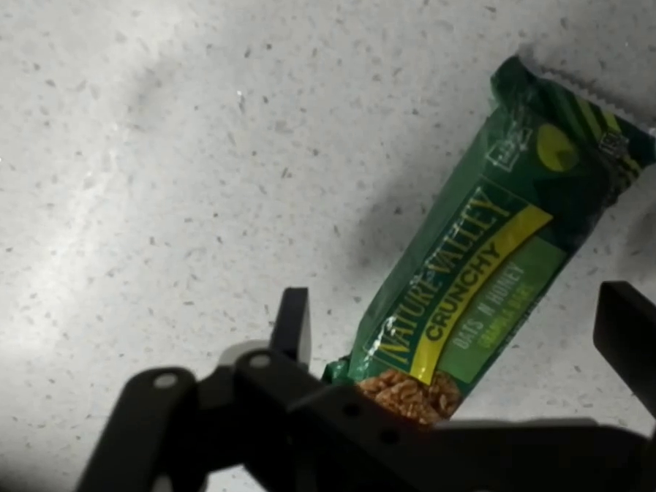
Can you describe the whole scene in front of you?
A green Nature Valley oats and honey granola bar wrapper lies at an angle on a whitish, speckled surface. My black gripper reaches in from the bottom and right, covering part of the wrapper's lower end. The rest of the surface is bare, with a glossy patch of light on the left.

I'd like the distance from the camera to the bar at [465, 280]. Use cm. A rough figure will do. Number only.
15

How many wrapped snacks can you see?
I can see one wrapped snack.

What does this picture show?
It shows a green Nature Valley Crunchy granola bar on a pale speckled surface, with black gripper parts in the foreground.

